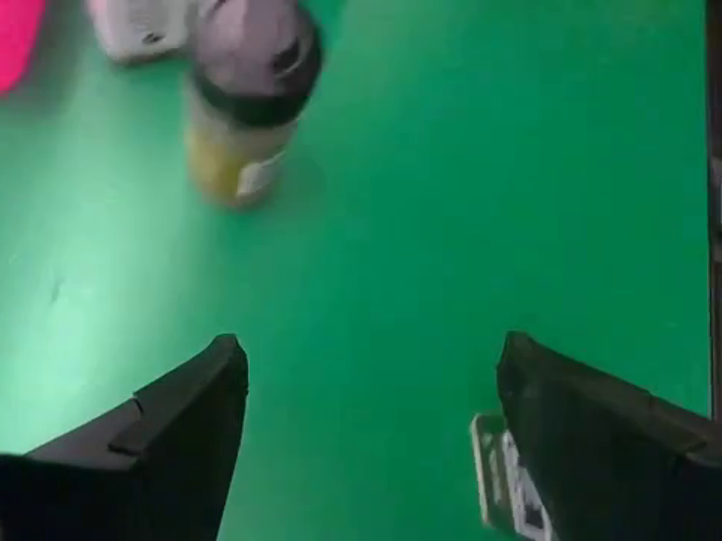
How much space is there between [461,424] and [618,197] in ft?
0.62

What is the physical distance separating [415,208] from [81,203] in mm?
174

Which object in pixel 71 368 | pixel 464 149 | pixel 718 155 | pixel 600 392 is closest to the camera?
pixel 600 392

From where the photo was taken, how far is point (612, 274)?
32.0 centimetres

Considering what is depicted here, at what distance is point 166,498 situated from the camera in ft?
0.20

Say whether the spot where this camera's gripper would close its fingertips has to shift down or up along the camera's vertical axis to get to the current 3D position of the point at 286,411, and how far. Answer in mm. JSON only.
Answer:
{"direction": "down", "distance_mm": 49}

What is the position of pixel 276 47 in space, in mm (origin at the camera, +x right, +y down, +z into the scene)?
(-27, -70, 151)

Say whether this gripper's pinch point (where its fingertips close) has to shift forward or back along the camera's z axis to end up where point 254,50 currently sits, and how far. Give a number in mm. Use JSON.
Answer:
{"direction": "forward", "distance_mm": 38}

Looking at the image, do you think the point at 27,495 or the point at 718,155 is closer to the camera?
the point at 27,495

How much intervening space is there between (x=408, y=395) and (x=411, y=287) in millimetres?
58

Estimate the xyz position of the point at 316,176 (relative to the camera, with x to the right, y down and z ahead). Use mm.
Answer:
(-25, -51, 266)

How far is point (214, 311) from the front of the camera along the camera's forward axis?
9.16 inches

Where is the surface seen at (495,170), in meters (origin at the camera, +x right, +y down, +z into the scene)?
(0.082, -0.061, 0.306)

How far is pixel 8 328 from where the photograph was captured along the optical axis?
201 millimetres

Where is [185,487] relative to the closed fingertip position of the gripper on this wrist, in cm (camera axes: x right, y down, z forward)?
(-2.8, 1.2, -4.1)

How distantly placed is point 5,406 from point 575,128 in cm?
36.0

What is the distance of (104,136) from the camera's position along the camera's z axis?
0.759 feet

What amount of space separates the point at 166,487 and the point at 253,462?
17.6 cm

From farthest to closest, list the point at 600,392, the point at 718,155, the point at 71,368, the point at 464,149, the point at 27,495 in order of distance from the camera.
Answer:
the point at 718,155, the point at 464,149, the point at 71,368, the point at 600,392, the point at 27,495

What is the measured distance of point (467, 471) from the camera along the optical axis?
260 millimetres

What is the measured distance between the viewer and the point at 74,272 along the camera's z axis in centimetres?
21.5

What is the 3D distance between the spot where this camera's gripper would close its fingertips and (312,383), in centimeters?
14.0

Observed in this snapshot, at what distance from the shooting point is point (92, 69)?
236mm

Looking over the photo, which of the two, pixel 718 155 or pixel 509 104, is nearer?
pixel 509 104

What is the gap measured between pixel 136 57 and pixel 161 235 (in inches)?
3.54

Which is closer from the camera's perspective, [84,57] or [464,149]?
[84,57]

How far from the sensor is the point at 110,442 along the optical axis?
58mm
